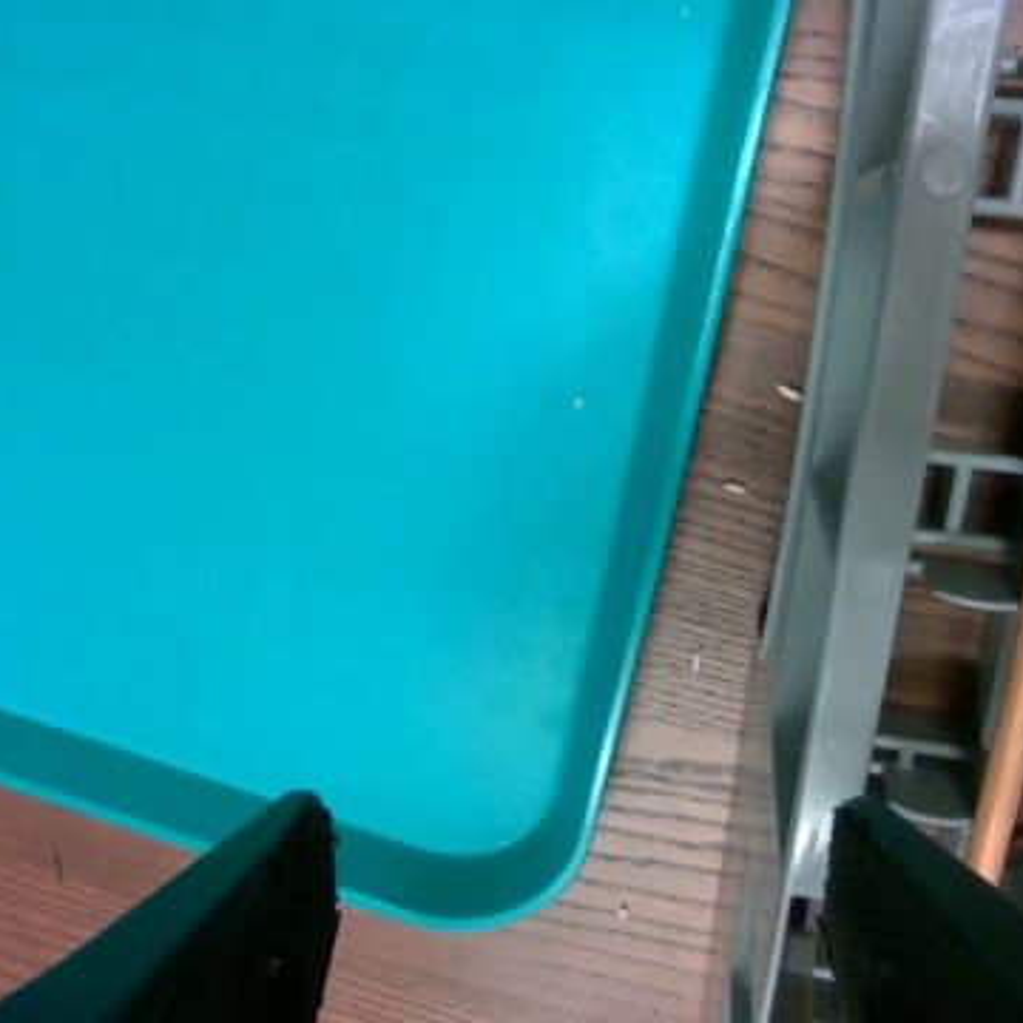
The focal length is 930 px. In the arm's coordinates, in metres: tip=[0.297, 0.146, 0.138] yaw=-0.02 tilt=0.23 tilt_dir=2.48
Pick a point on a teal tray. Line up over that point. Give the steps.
Teal tray: at (203, 294)
Spot straight below the gripper: (685, 496)
Offset right in the picture ~ -0.130 m
Offset up in the picture ~ 0.045 m
Picture right, in the arm's axes = (cos(yaw), sin(yaw)) = (cos(-0.02), sin(-0.02)) = (1.000, -0.020)
Picture up, in the arm's axes = (-sin(yaw), cos(yaw)) = (0.020, 1.000)
Move = offset right * picture right + offset up * picture up = -0.130 * (1.000, -0.020) + 0.045 * (0.020, 1.000) = (-0.129, 0.048) m
New position = tip + move = (0.297, 0.146) + (-0.129, 0.048) = (0.168, 0.194) m
Length of the move = sqrt((-0.129)**2 + 0.048**2) = 0.138 m
Lined up before moving (within 0.02 m)? 0.138 >= 0.02, so no
